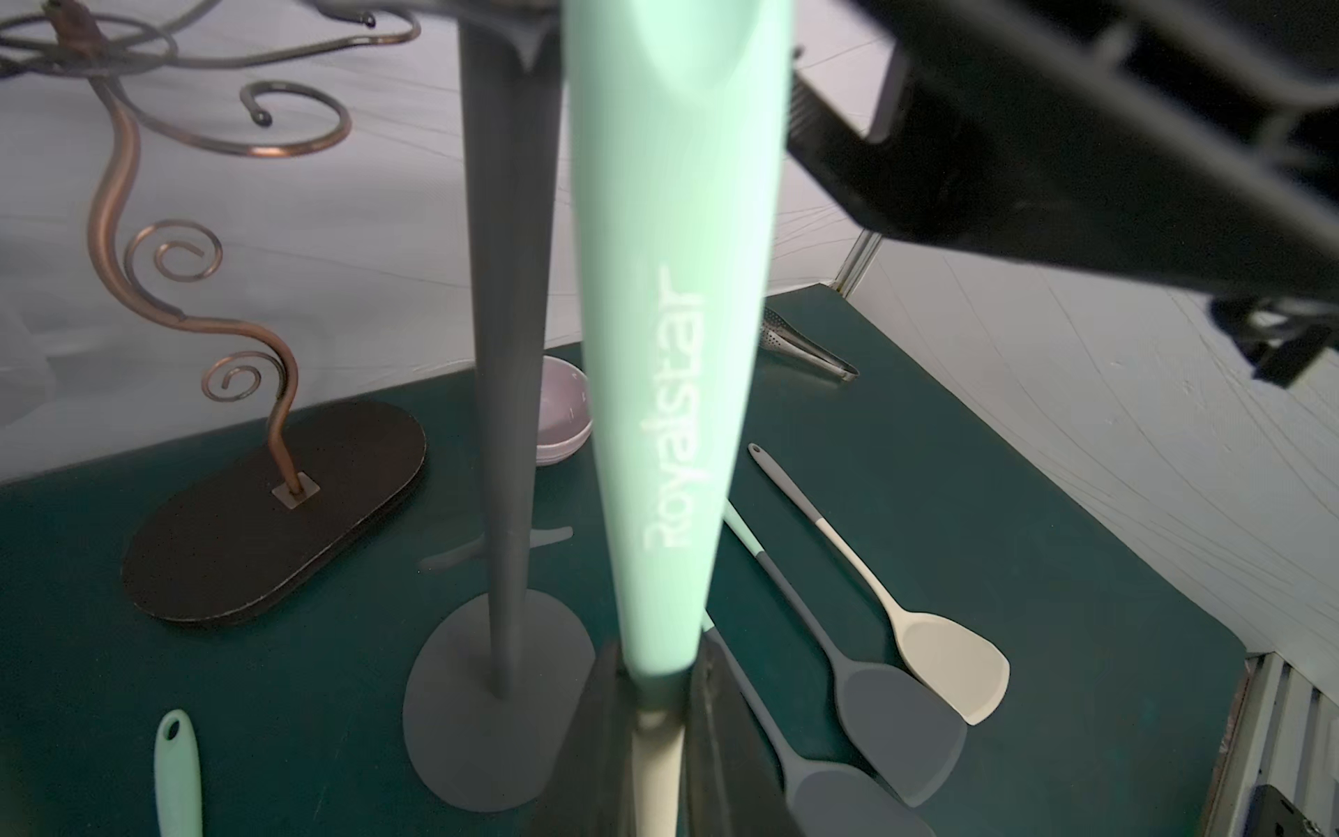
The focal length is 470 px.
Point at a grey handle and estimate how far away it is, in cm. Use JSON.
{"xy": [764, 460], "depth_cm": 55.7}
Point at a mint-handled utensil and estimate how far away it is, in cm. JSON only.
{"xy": [909, 734], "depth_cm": 38.1}
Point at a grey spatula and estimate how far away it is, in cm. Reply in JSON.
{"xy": [839, 803], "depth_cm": 34.8}
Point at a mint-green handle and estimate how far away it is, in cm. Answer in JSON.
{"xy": [676, 71], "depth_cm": 3.9}
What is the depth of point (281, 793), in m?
0.292
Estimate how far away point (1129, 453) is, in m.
0.636
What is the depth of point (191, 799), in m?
0.277
